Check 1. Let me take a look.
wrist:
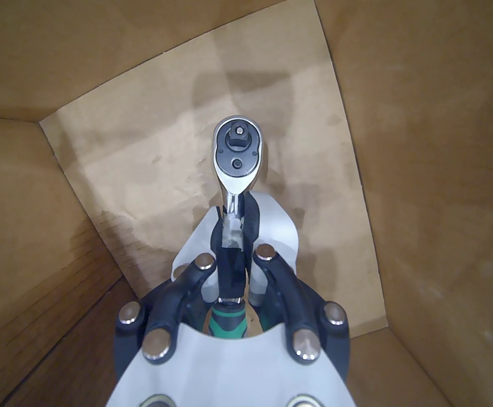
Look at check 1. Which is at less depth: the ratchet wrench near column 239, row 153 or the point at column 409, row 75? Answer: the point at column 409, row 75
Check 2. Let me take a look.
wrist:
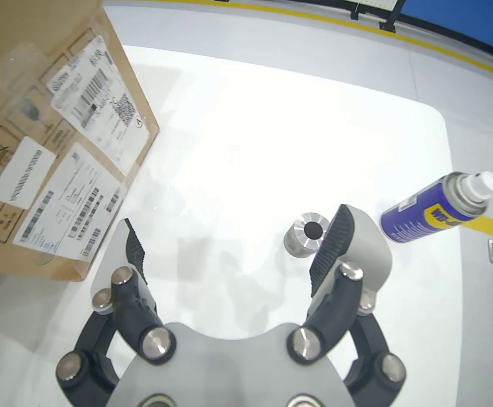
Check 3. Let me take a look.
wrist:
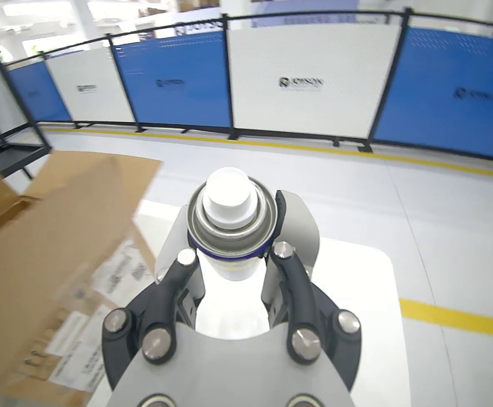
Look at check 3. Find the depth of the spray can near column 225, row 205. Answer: about 76 millimetres
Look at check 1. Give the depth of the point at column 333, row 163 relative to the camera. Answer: about 152 millimetres
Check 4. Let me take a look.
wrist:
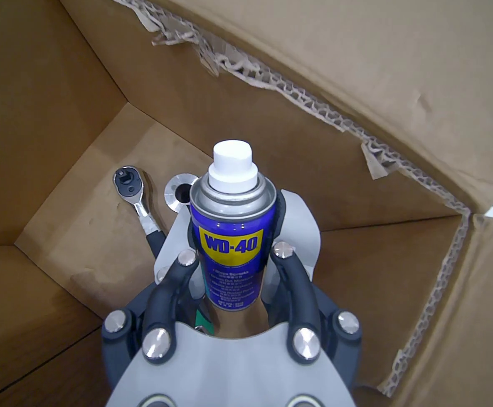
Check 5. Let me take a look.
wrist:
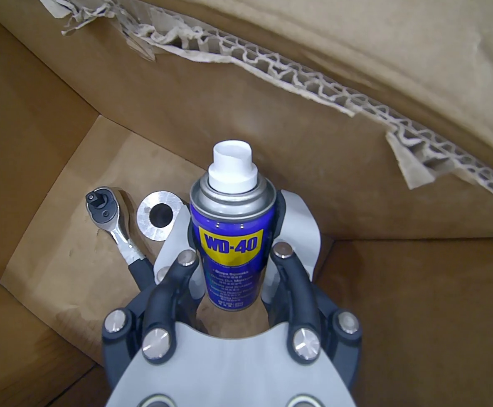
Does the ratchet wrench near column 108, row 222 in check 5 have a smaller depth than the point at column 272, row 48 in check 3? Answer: yep
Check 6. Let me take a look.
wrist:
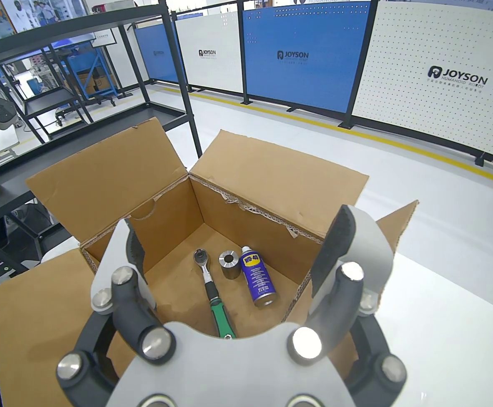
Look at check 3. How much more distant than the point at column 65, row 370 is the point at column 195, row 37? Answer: about 1672 millimetres
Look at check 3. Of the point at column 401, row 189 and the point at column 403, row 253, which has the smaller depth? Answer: the point at column 403, row 253
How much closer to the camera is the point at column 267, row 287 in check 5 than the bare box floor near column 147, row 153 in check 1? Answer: 62 millimetres
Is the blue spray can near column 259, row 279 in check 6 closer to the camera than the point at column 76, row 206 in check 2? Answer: nope
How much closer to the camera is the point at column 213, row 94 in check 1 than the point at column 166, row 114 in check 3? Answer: 2389 millimetres
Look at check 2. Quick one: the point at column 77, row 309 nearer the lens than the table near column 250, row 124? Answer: yep
